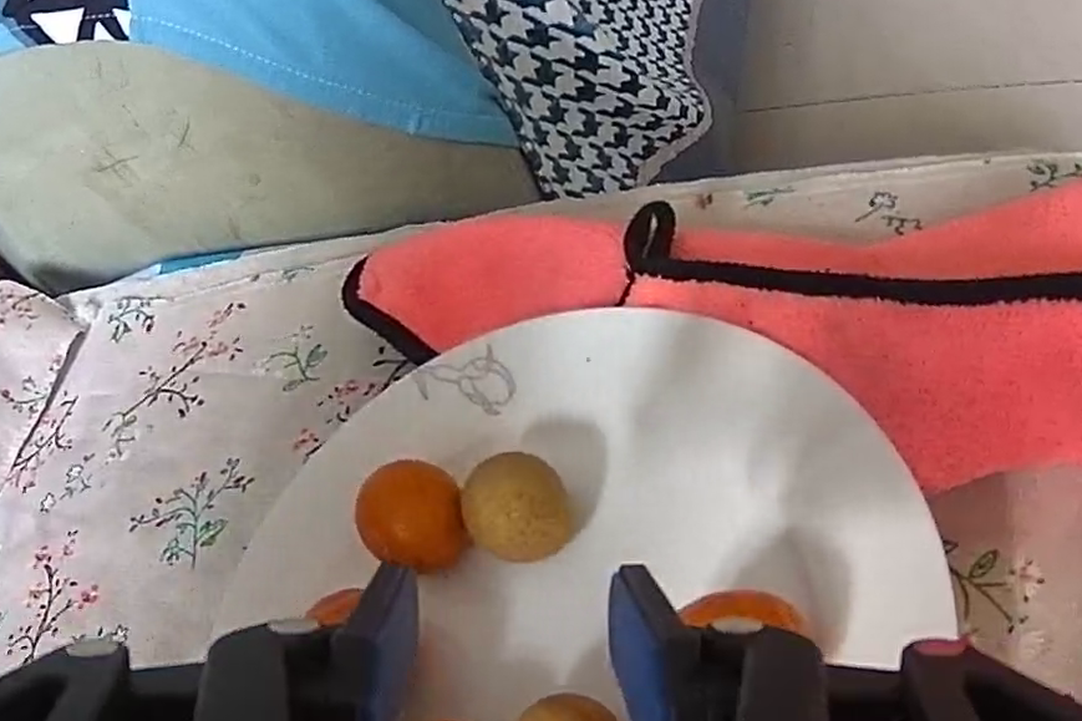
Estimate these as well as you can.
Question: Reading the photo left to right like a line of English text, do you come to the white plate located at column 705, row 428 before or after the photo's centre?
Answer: after

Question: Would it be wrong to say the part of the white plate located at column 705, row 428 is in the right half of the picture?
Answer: no

